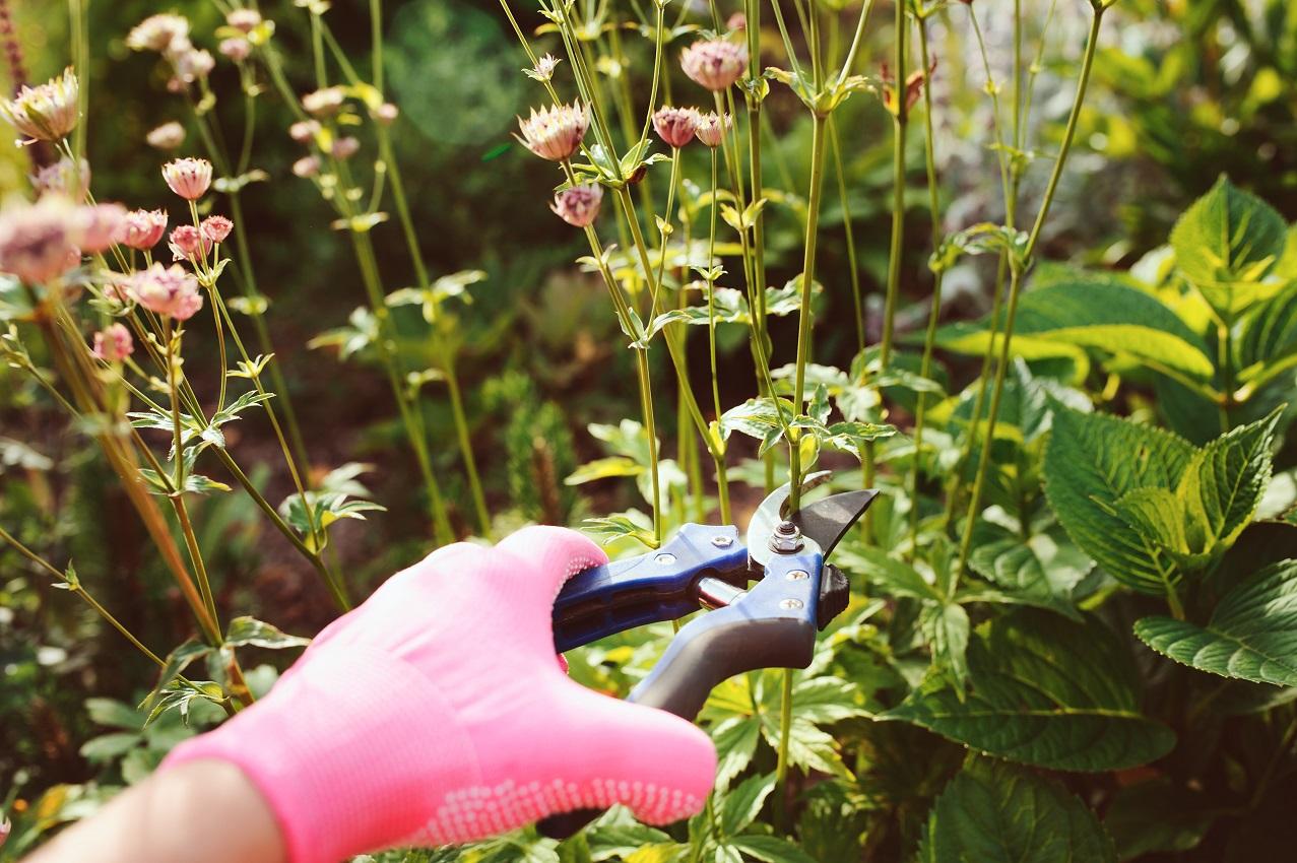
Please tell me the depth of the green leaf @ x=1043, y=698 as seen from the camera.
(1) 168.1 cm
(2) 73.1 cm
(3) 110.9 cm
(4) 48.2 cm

2

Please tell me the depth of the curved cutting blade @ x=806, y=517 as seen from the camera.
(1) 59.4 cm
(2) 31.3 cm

1

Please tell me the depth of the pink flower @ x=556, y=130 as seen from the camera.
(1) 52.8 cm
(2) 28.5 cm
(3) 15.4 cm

1

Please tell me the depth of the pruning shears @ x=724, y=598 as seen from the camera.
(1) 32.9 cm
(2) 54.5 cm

2

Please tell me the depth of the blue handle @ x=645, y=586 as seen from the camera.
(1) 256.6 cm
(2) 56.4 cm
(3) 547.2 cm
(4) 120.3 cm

2

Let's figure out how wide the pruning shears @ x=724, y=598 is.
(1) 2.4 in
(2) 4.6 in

1

